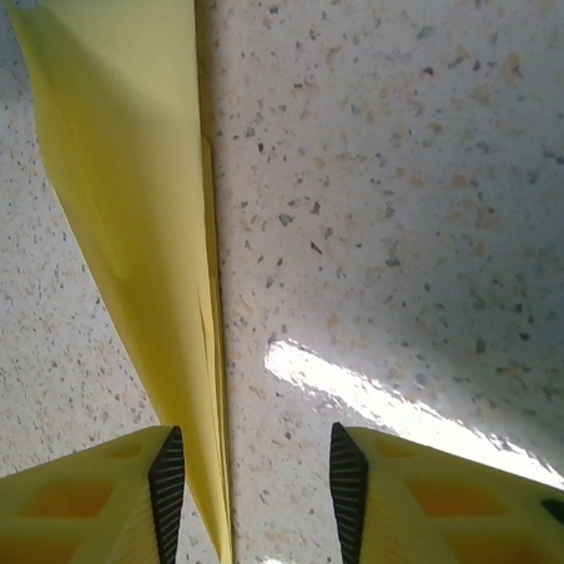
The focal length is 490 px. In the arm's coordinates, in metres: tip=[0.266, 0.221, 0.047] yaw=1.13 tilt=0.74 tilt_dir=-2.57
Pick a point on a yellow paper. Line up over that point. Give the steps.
Yellow paper: at (107, 46)
Going straight down, the gripper lands at: (354, 392)
Offset right in the picture ~ -0.088 m
Offset up in the picture ~ 0.104 m
Picture right, in the arm's axes = (cos(yaw), sin(yaw)) = (cos(1.13), sin(1.13)) = (0.427, 0.904)
Picture up, in the arm's axes = (-sin(yaw), cos(yaw)) = (-0.904, 0.427)
Move = offset right * picture right + offset up * picture up = -0.088 * (0.427, 0.904) + 0.104 * (-0.904, 0.427) = (-0.132, -0.035) m
Goal = tip + move = (0.266, 0.221) + (-0.132, -0.035) = (0.134, 0.186) m
Distance to move = sqrt((-0.132)**2 + (-0.035)**2) = 0.137 m
Lined up before the move (within 0.02 m)? 0.137 >= 0.02, so no
